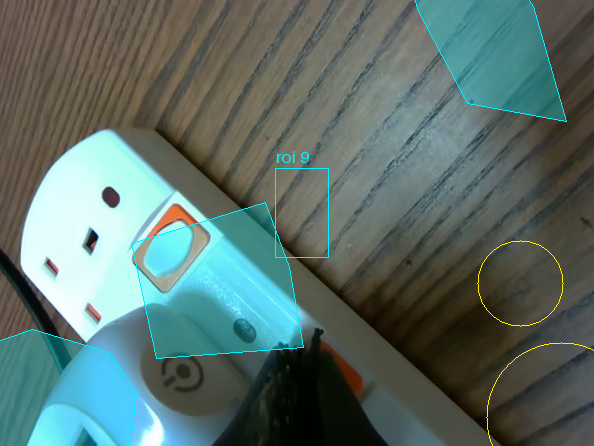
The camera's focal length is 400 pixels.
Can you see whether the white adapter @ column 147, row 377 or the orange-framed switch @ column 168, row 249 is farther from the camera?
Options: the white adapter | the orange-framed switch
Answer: the orange-framed switch
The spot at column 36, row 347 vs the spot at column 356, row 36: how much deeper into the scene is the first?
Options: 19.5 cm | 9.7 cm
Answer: 9.7 cm
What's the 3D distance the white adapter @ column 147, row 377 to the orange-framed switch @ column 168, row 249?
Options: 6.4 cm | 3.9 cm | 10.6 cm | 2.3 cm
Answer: 3.9 cm
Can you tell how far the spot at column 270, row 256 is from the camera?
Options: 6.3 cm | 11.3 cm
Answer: 11.3 cm
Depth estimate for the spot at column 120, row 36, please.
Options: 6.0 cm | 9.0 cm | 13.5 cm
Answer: 13.5 cm
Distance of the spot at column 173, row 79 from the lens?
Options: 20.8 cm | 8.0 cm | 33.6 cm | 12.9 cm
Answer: 12.9 cm
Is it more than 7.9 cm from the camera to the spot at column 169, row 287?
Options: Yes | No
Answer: Yes
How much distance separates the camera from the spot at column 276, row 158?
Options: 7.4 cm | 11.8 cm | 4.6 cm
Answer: 11.8 cm
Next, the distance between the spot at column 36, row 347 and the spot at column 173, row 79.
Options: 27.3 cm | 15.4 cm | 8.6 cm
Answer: 15.4 cm
